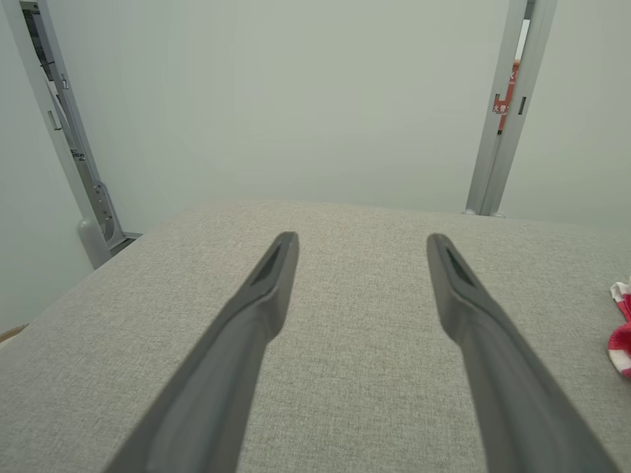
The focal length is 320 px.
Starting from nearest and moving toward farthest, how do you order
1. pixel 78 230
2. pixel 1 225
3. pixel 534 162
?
pixel 1 225, pixel 534 162, pixel 78 230

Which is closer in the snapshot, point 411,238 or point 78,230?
point 411,238

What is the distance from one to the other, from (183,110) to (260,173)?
22.6 centimetres

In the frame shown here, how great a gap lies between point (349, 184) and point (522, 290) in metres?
0.527

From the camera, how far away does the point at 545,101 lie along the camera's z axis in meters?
0.581

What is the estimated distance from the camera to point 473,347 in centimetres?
7.2

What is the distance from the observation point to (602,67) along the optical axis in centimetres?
52.7

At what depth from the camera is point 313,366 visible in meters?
0.239

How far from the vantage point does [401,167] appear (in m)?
0.720

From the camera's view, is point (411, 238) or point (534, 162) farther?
point (534, 162)

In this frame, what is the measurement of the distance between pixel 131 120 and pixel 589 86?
40.06 inches

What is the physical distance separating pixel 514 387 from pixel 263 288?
59 millimetres

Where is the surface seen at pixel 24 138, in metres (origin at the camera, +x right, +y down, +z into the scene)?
(-0.492, -0.167, 0.569)

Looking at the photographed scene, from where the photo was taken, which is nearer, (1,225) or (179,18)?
(1,225)

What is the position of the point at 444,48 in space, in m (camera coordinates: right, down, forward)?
(0.248, -0.364, 0.581)

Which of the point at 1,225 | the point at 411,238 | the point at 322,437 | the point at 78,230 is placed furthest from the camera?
the point at 78,230

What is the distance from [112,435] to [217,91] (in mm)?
691

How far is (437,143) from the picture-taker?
67.4cm

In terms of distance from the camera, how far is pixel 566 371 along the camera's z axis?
21.6cm

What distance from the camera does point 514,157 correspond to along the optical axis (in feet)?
2.130

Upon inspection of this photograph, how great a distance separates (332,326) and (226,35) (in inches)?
25.99

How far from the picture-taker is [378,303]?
0.938 ft

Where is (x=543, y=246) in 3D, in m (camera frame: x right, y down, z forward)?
(0.275, 0.013, 0.357)
